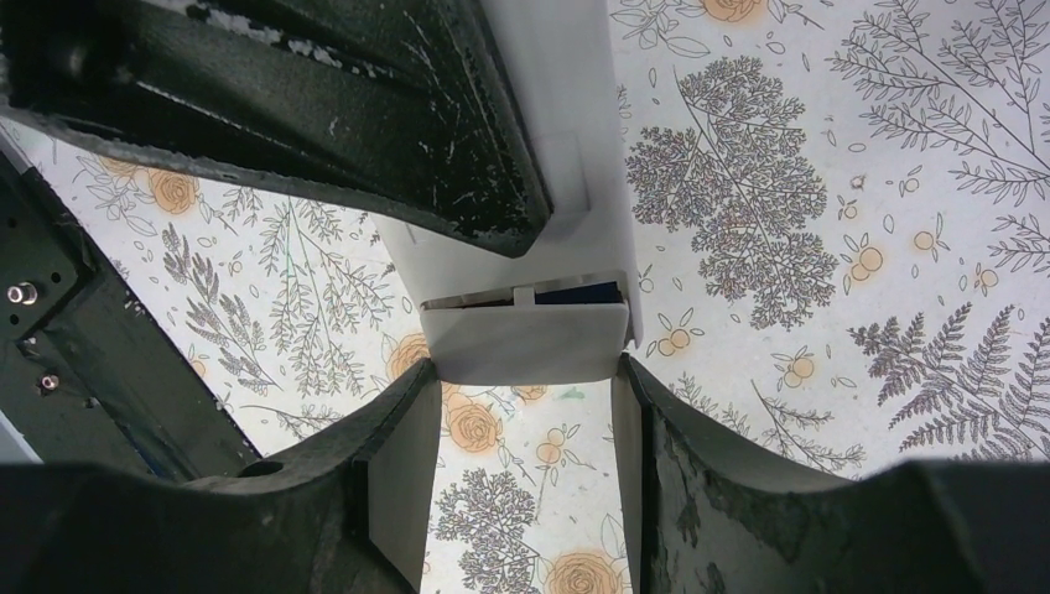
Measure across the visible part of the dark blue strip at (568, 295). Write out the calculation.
Physical size ~ 1.9 cm
Endpoints: (536, 298), (619, 292)
Size in the image = sqrt((619 - 536)**2 + (298 - 292)**2) = 83 px
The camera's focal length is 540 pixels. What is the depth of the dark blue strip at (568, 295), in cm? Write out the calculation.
Distance = focal length * physical size / size in the image = 540 * 1.9 / 83 = 12.4 cm
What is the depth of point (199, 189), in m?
0.30
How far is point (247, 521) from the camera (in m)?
0.05
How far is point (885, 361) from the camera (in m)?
0.26
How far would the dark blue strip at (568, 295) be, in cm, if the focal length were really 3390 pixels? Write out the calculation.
Distance = focal length * physical size / size in the image = 3390 * 1.9 / 83 = 77.6 cm
